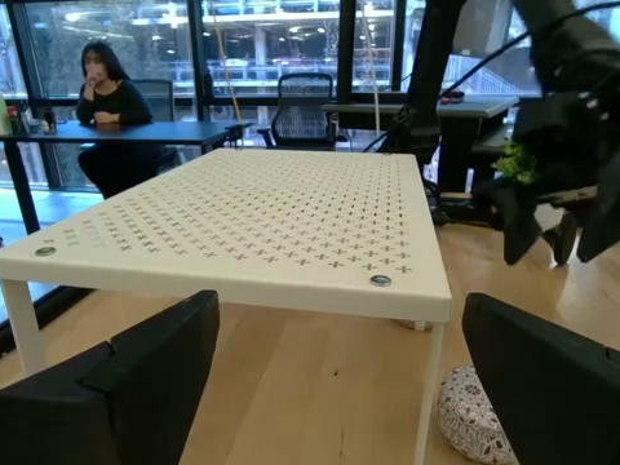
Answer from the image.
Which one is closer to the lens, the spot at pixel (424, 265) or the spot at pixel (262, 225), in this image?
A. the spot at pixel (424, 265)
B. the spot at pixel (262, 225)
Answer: A. the spot at pixel (424, 265)
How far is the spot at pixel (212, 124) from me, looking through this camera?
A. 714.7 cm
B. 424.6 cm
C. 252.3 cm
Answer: C. 252.3 cm
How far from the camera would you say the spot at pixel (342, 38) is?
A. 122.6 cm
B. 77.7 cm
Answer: A. 122.6 cm
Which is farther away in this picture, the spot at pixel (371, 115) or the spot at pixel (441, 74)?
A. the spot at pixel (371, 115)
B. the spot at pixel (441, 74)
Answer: A. the spot at pixel (371, 115)
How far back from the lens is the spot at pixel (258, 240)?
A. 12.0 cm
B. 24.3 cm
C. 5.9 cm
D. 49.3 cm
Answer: B. 24.3 cm
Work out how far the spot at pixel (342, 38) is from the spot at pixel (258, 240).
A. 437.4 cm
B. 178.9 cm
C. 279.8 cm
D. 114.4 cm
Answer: D. 114.4 cm
